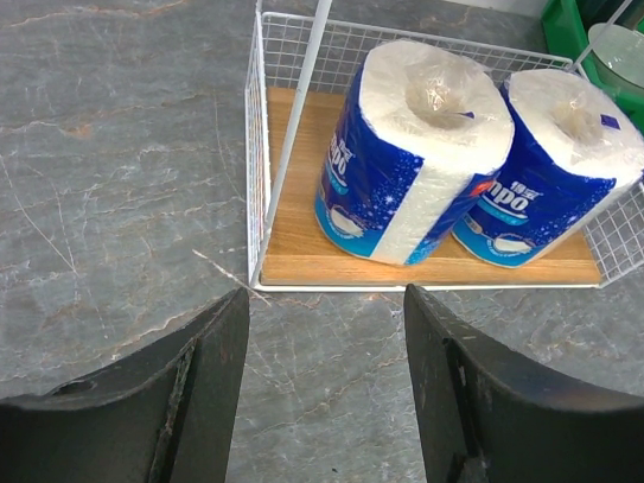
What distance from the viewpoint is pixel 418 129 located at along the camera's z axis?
258 mm

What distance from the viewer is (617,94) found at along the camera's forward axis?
1.479ft

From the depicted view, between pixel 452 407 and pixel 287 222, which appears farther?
pixel 287 222

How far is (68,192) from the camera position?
33.1cm

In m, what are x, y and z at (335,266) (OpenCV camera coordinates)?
(0.009, 0.018, 0.337)

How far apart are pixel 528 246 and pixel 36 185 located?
0.356 m

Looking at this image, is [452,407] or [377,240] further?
[377,240]

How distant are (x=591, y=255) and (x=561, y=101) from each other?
0.518ft

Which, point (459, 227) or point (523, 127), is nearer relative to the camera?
point (523, 127)

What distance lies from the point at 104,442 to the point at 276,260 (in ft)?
0.894

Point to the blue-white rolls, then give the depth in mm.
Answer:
(414, 151), 249 mm

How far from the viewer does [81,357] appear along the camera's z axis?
27.9cm

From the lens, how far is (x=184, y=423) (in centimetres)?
8.3

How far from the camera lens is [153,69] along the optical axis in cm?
41.0

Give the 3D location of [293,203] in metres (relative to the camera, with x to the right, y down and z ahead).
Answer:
(-0.021, -0.029, 0.354)

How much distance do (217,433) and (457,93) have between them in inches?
9.76

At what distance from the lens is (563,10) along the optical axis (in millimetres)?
533

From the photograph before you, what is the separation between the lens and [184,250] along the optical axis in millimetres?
330
